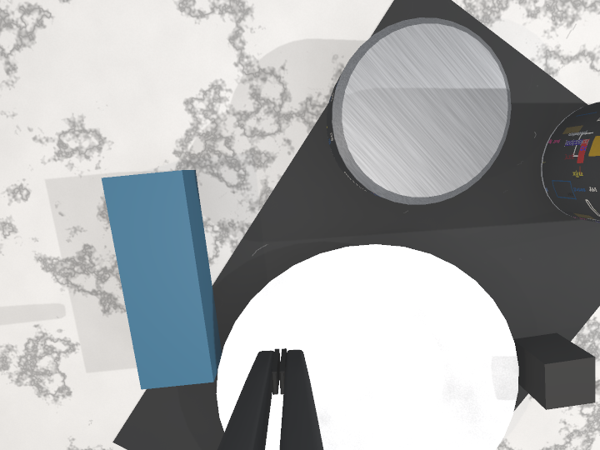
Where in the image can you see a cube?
[555, 371]

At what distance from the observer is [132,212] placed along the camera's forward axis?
0.571ft

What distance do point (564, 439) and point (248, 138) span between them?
0.924ft

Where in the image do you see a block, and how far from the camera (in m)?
[165,277], 0.180 m

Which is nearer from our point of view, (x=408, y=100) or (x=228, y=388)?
(x=408, y=100)

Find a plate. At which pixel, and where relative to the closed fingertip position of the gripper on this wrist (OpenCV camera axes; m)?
(382, 351), offset (0.058, 0.026, 0.080)

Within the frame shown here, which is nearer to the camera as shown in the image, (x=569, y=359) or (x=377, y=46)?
(x=377, y=46)

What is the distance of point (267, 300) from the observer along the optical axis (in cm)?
19.3

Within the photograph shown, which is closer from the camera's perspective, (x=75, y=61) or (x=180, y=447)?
(x=75, y=61)

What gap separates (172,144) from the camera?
0.194 meters

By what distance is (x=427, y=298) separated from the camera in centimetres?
20.1

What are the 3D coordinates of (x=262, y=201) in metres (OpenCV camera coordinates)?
(-0.022, -0.014, 0.200)

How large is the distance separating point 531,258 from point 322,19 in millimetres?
183

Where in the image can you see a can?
(419, 112)

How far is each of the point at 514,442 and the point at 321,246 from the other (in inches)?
7.34

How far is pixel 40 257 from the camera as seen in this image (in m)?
0.202

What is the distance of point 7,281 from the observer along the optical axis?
0.204 m

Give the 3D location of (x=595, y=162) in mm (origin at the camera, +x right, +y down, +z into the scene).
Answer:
(137, -29, 161)

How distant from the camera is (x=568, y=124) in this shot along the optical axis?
185 mm

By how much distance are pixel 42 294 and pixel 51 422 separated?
84 millimetres

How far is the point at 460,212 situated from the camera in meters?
0.204
